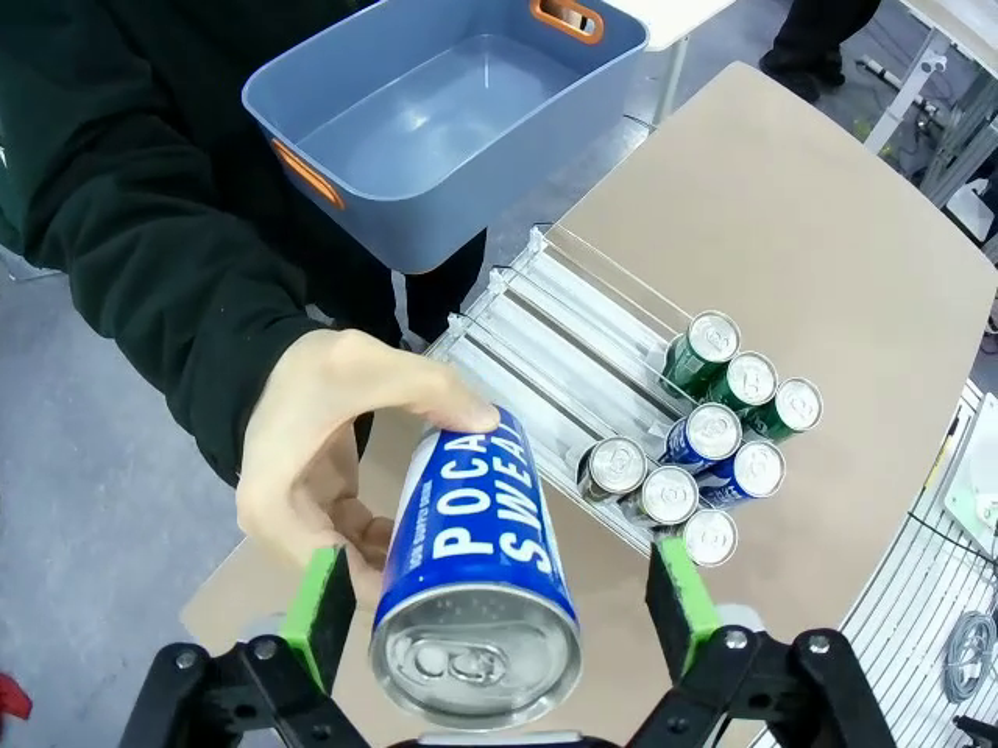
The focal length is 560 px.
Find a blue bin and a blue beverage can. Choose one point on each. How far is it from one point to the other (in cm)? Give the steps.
Blue bin: at (417, 116), depth ≈ 45.1 cm
Blue beverage can: at (705, 437), depth ≈ 47.0 cm
Difference in the image plane ≈ 37.9 cm
Depth difference = 47.0 − 45.1 = 1.9 cm
Distance = √(difference in the image plane² + depth difference²) = √(37.9² + 1.9²) = 37.9 cm
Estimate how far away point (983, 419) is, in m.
0.711
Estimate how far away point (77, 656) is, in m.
1.315
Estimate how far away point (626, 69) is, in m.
0.382
